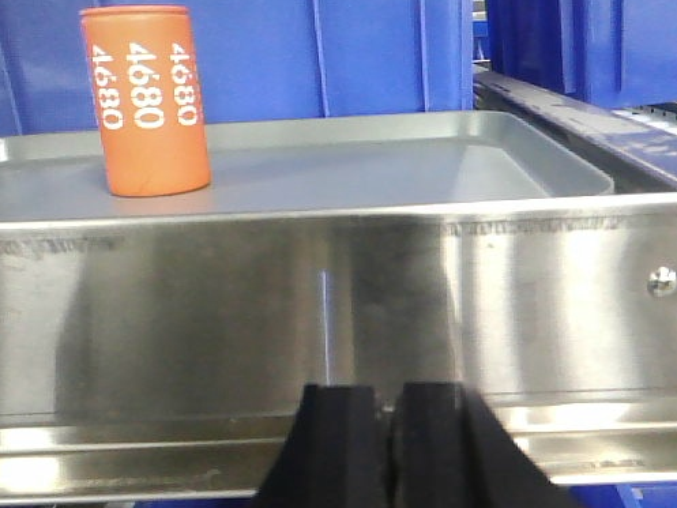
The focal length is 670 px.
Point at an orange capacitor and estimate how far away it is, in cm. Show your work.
Position in the image: (140, 44)
Edges: (133, 6), (163, 194)
Apparent size = √((163 - 133)² + (194 - 6)²) = 190 px
Real size ≈ 8.2 cm
Distance = focal length · real size / apparent size = 670 · 8.2 / 190 = 28.9 cm
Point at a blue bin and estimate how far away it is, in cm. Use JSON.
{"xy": [313, 29], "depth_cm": 43.8}
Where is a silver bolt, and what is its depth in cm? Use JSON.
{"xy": [664, 282], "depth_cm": 19.7}
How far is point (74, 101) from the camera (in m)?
0.450
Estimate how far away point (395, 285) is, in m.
0.200
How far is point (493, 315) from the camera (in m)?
0.201
